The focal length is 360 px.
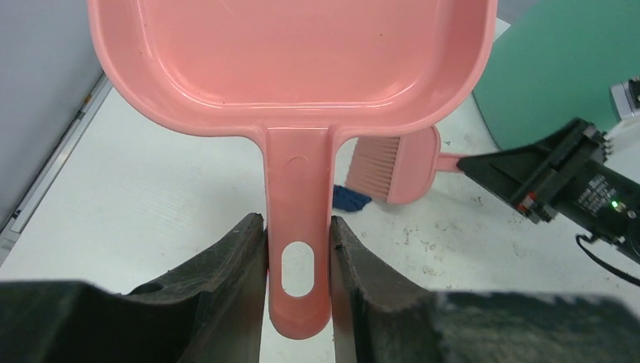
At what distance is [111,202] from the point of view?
1.322ft

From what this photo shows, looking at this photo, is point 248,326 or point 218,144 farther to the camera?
point 218,144

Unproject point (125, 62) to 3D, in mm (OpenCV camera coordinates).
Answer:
(-71, -43, 127)

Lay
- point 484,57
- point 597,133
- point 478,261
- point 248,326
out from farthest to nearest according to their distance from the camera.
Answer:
point 478,261 > point 597,133 > point 484,57 > point 248,326

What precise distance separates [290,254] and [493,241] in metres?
0.461

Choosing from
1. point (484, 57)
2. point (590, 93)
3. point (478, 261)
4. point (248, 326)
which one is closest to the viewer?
point (248, 326)

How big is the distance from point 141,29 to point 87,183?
33.8 centimetres

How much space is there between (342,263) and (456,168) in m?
0.356

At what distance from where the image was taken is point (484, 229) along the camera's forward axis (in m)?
0.516

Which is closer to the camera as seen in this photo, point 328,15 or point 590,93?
point 328,15

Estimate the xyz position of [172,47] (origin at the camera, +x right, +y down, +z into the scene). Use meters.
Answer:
(-0.059, -0.054, 0.141)

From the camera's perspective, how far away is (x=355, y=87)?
0.485 feet

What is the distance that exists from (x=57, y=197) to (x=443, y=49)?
1.413ft

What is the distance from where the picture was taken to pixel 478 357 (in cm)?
3.0

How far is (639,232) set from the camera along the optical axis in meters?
0.293

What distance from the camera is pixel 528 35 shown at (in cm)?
45.4

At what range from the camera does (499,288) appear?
0.497 meters

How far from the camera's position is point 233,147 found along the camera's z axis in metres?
0.456

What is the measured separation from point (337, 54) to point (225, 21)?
0.153 feet

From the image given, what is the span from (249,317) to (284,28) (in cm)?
10.8

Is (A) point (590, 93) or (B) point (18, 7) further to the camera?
(A) point (590, 93)

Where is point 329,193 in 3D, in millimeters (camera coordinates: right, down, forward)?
(4, 5, 133)

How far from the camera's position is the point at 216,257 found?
0.309ft
